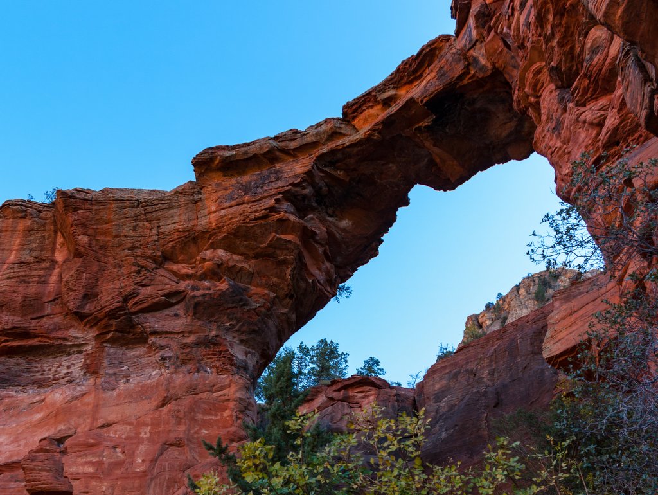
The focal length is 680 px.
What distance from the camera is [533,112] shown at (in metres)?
18.3

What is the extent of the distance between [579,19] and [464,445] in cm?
1414

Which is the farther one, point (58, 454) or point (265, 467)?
point (58, 454)

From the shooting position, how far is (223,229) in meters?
23.0

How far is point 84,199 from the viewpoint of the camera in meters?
23.6

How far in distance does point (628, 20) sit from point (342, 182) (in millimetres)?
16391

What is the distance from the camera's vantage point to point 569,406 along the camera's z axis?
15484 millimetres

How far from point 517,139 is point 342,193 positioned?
6.40 meters

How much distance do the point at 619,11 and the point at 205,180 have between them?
60.8 feet

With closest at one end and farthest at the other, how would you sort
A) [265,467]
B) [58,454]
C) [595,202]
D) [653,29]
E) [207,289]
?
[653,29], [595,202], [265,467], [58,454], [207,289]

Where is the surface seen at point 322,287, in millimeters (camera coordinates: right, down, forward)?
(-241, 1412, 24266)

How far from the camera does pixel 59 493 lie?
55.4 ft

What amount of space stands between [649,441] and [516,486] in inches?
91.4

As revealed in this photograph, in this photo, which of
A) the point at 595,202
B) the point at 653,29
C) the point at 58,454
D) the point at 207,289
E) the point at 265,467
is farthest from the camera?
the point at 207,289

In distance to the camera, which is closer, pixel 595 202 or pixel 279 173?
pixel 595 202

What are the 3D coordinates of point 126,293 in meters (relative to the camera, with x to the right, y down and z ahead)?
(-6.40, 1.45, 21.50)

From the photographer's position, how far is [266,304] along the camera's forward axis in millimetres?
22078

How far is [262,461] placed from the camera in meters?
10.5

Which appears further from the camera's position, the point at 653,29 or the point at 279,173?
the point at 279,173

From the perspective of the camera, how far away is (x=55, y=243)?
23.3 m

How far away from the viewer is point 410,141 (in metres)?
23.3

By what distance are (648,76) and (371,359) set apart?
3026cm

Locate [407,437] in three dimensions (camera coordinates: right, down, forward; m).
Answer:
(2.88, 6.95, 24.88)
